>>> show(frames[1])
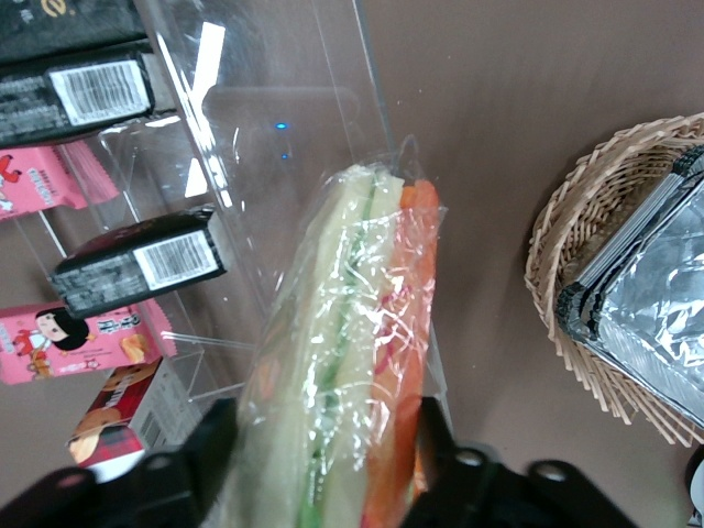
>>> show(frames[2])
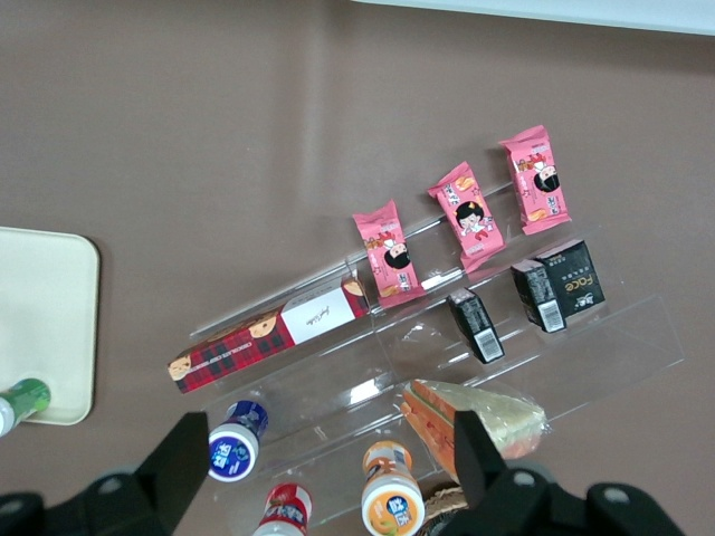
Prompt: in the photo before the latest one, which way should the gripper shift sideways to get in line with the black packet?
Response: left

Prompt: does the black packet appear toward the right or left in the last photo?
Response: right

